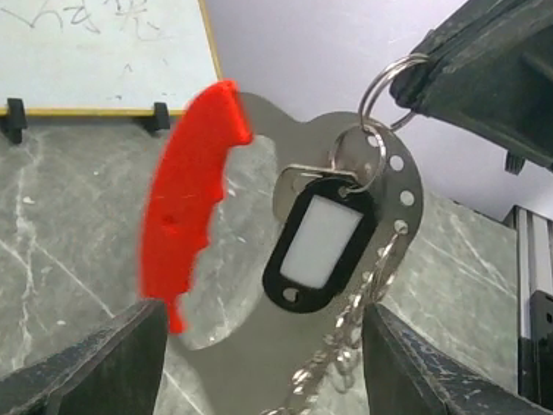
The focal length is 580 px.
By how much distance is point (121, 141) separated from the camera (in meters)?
0.613

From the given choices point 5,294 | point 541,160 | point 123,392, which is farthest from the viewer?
point 5,294

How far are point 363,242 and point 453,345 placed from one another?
39.1 centimetres

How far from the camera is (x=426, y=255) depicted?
0.610 m

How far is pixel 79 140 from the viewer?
0.592m

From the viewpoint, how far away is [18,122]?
1.758 feet

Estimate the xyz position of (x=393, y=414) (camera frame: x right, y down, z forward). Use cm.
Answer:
(2.2, 3.9, 10.5)

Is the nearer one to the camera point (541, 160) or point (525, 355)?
point (541, 160)

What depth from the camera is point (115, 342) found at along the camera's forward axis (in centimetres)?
10.9

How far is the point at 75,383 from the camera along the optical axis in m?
0.089

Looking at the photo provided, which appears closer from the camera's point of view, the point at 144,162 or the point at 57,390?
the point at 57,390

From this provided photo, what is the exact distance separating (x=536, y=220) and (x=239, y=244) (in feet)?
1.431

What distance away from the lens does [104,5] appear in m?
0.640

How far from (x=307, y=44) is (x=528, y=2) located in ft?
2.083

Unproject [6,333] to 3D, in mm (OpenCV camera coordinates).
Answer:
(-181, 85, 381)

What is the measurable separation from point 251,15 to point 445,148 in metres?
0.310

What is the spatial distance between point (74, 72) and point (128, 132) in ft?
0.264

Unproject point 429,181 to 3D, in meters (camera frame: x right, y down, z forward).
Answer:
(0.211, -0.036, 0.794)

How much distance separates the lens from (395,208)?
15.5 cm

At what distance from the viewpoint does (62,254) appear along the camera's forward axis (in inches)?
17.93

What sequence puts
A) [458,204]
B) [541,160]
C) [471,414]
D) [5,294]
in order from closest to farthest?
[471,414]
[541,160]
[5,294]
[458,204]

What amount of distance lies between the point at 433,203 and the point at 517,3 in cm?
57.4

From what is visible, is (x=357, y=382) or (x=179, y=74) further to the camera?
(x=179, y=74)
